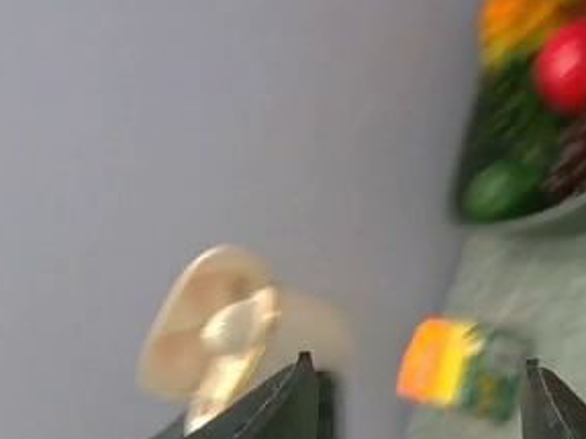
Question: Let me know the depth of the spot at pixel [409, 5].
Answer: In this image, the depth of the spot at pixel [409, 5] is roughly 87.1 centimetres.

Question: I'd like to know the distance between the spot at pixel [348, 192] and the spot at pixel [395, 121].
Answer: Taking depth into account, the spot at pixel [348, 192] and the spot at pixel [395, 121] are 9.5 centimetres apart.

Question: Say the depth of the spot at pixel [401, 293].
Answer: The depth of the spot at pixel [401, 293] is 84.1 centimetres.

